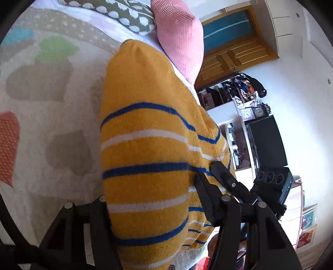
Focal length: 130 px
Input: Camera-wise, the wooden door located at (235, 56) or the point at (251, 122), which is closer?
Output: the point at (251, 122)
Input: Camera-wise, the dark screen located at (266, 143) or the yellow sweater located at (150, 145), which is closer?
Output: the yellow sweater
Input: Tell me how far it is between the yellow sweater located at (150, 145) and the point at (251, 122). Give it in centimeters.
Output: 189.0 cm
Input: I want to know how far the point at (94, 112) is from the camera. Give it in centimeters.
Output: 17.6 cm
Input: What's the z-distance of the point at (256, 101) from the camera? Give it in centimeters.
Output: 150.8 cm
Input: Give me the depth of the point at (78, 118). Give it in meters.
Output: 0.150 m
